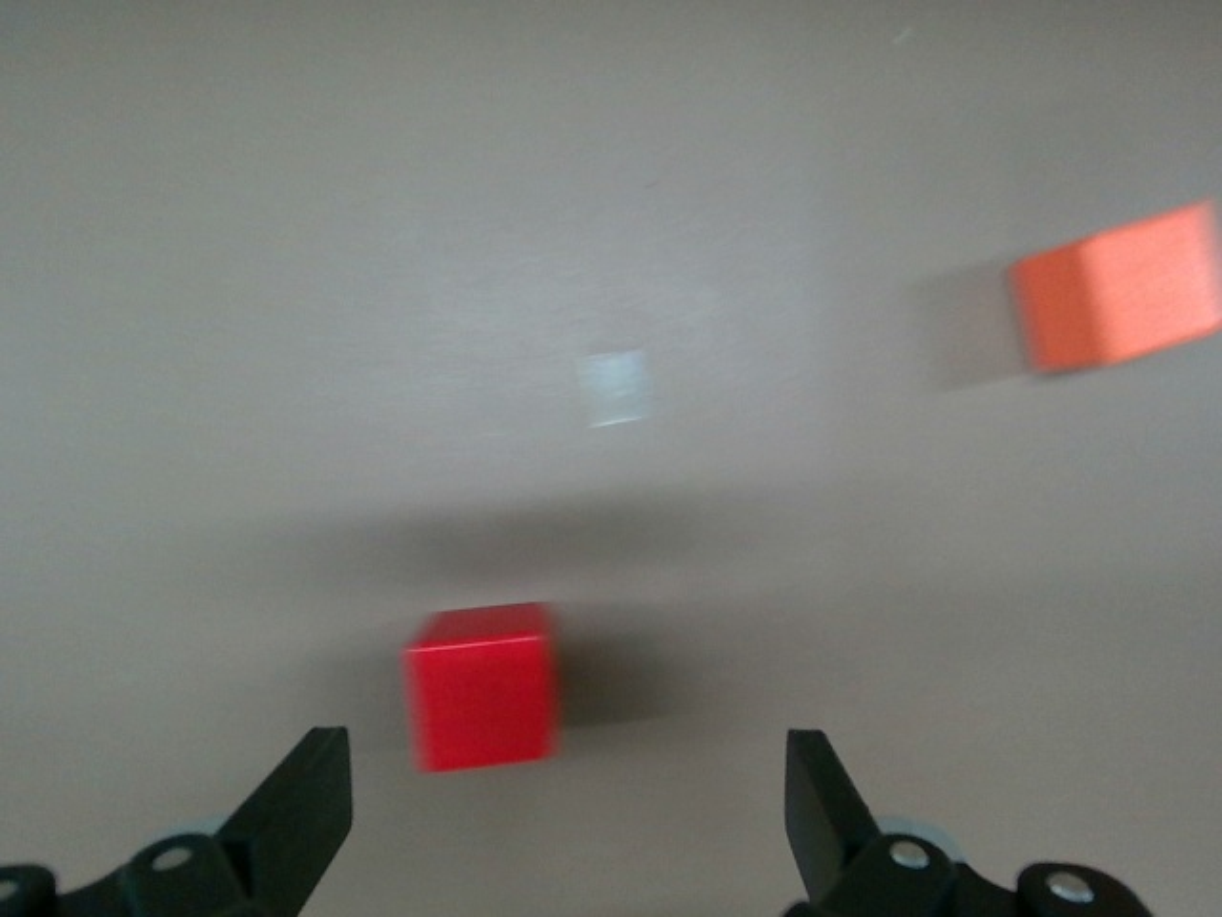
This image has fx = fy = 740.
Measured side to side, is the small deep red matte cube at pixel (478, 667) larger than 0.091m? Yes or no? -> No
